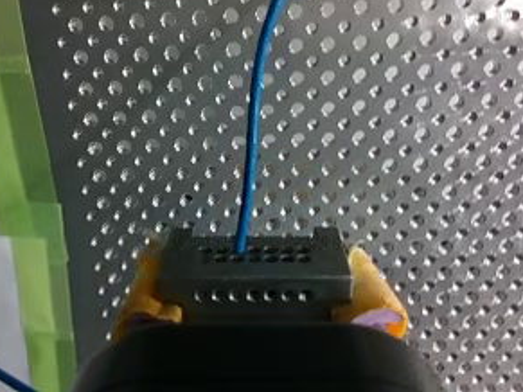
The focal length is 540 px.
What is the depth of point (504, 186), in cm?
36.3
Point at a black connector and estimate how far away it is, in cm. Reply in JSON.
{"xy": [257, 263], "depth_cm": 11.9}
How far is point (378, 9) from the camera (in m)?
0.331
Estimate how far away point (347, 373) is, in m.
0.078
